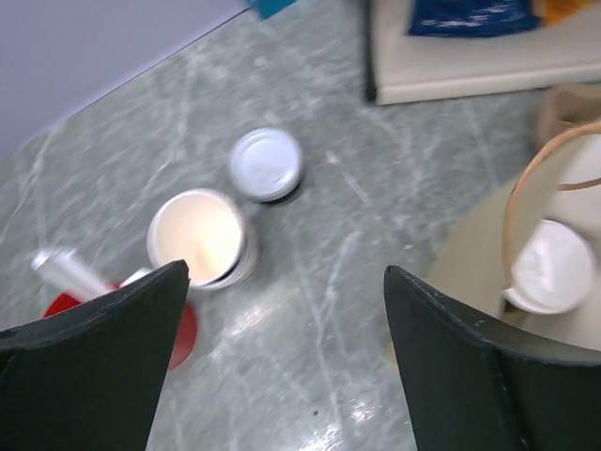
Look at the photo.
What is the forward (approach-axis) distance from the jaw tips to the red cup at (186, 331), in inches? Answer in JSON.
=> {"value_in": 4.1}
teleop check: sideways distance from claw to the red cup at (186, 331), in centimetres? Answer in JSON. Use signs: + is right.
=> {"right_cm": -13.4}
